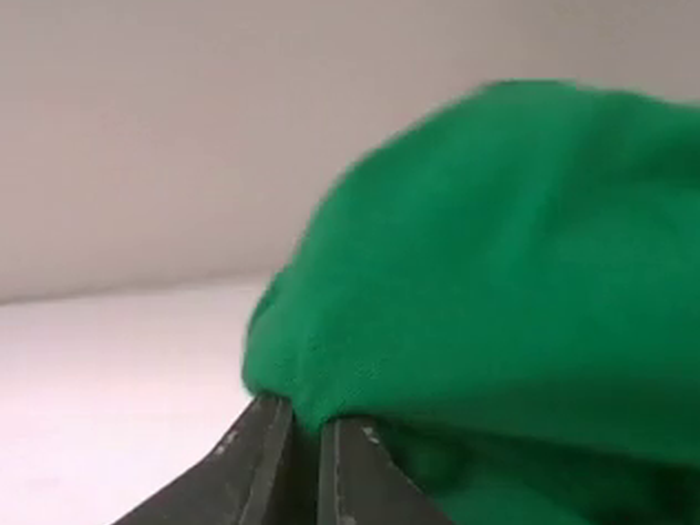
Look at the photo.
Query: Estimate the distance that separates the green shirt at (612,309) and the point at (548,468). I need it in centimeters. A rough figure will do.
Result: 3 centimeters
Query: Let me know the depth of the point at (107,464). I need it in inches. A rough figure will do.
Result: 27 inches
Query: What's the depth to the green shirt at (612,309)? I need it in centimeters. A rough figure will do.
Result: 14 centimeters
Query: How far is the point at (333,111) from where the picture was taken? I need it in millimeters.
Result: 561 millimeters
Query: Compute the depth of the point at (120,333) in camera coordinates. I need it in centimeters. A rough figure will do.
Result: 77 centimeters
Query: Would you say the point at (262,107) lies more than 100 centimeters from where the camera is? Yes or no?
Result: no
